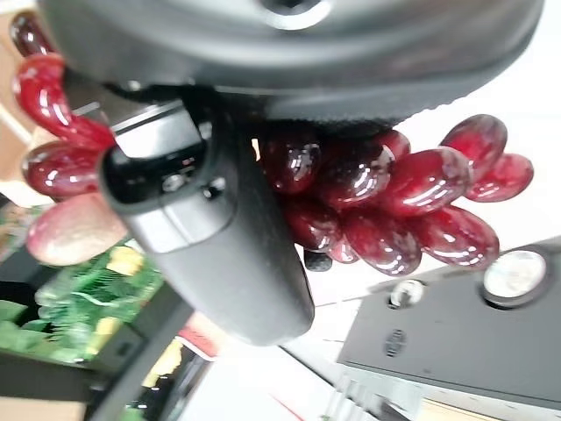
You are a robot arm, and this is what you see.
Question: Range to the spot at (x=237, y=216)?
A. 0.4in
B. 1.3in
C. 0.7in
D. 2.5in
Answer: D. 2.5in

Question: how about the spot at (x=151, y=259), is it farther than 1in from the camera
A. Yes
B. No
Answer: A. Yes

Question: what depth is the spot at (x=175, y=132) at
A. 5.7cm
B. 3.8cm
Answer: A. 5.7cm

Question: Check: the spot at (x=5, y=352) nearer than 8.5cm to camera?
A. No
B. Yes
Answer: A. No

